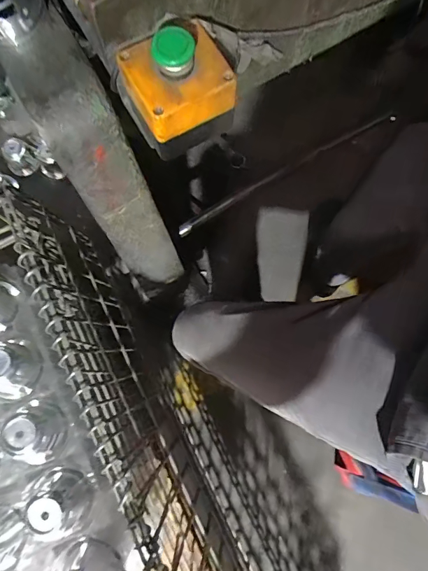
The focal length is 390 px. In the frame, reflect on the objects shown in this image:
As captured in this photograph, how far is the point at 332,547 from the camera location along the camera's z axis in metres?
0.890

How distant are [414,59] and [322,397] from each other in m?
0.673

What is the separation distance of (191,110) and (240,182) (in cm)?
81.5

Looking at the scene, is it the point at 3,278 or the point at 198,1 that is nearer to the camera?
the point at 198,1

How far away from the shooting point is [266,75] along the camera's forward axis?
0.470m

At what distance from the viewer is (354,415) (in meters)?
0.426

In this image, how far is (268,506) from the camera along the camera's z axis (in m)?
0.915

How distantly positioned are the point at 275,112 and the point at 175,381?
2.429ft

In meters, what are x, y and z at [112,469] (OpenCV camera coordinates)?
(-0.126, 0.227, 0.486)

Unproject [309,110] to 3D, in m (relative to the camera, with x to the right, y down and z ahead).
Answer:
(0.241, -0.441, 0.992)

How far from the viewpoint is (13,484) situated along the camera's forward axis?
2.111ft

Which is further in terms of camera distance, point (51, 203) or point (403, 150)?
point (51, 203)

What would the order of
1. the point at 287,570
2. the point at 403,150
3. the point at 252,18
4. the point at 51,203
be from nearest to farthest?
1. the point at 252,18
2. the point at 403,150
3. the point at 287,570
4. the point at 51,203

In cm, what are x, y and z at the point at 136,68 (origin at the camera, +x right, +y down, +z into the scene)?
(-6.2, -17.5, 31.6)

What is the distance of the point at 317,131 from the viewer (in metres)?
1.070

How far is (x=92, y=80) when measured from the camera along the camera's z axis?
1.528 feet

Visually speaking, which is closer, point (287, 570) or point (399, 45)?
point (399, 45)

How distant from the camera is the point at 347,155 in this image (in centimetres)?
96.9

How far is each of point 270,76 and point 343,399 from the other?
0.388 meters

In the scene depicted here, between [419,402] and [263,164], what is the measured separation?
85.3 centimetres

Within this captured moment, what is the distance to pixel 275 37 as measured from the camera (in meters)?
0.419

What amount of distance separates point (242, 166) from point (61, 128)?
0.680 metres

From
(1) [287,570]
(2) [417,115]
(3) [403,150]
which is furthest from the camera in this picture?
(2) [417,115]
